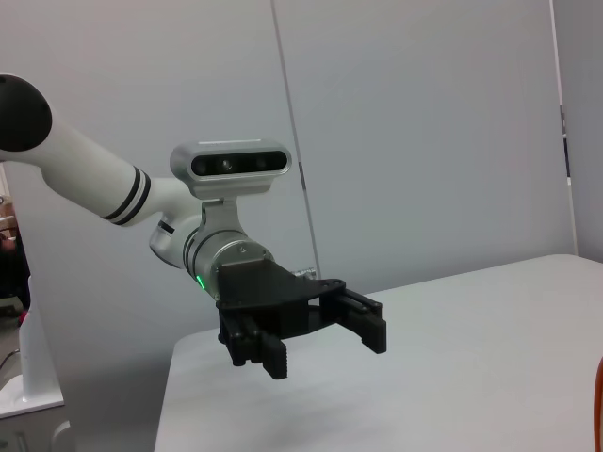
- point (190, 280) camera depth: 34in
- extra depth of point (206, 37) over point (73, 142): 13in
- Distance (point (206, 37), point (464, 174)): 17in
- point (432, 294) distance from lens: 33in
